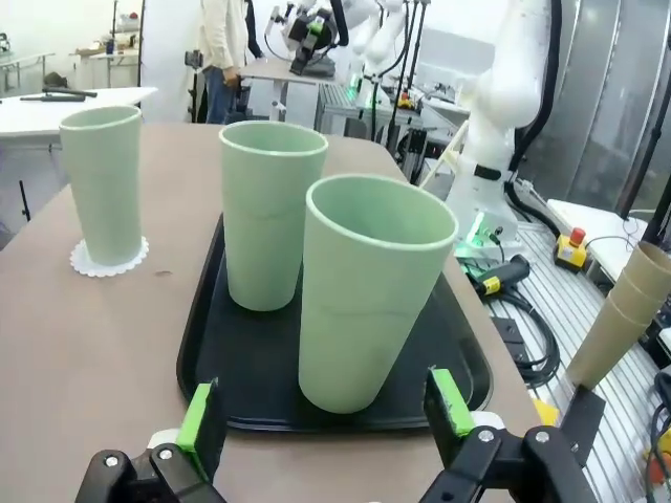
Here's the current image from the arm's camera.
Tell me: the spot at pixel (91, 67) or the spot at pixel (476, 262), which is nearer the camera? spot at pixel (476, 262)
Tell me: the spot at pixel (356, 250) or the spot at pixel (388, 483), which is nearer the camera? spot at pixel (356, 250)
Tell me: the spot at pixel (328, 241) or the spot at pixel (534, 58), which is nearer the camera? spot at pixel (328, 241)
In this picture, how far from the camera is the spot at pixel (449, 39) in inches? 76.8
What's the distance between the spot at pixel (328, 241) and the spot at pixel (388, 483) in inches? 6.9
